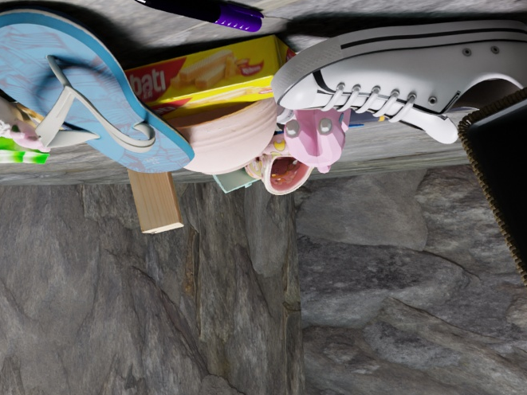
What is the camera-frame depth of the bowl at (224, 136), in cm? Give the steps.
Edge pixels: (177, 130), (277, 106)
True size across the line of sight ≈ 11.5 cm
Apparent size = √((277 - 177)² + (130 - 106)²) = 103 px
Focal length ≈ 730 px
Depth = focal length × true size / apparent size = 730 × 11.5 / 103 = 81.5 cm
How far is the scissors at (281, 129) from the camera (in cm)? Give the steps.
Edge pixels: (276, 130), (365, 124)
True size across the line of sight ≈ 12.9 cm
Apparent size = √((365 - 276)² + (130 - 124)²) = 89 px
Depth = focal length × true size / apparent size = 730 × 12.9 / 89 = 105.8 cm
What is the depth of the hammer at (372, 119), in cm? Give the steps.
Edge pixels: (276, 121), (465, 115)
True size across the line of sight ≈ 27.8 cm
Apparent size = √((465 - 276)² + (121 - 115)²) = 189 px
Depth = focal length × true size / apparent size = 730 × 27.8 / 189 = 107.4 cm
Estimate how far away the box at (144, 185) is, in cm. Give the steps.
Edge pixels: (20, 105), (149, 233)
True size across the line of sight ≈ 23.8 cm
Apparent size = √((149 - 20)² + (233 - 105)²) = 182 px
Depth = focal length × true size / apparent size = 730 × 23.8 / 182 = 95.5 cm
